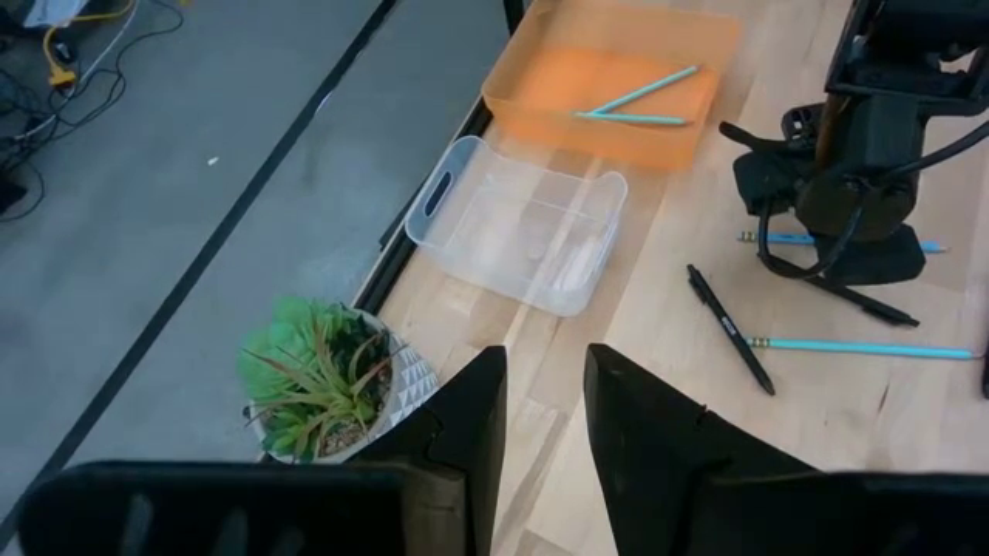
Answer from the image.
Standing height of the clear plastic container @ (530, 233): 7 cm
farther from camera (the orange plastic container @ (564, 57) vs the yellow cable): the yellow cable
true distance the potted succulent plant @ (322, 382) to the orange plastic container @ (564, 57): 54 cm
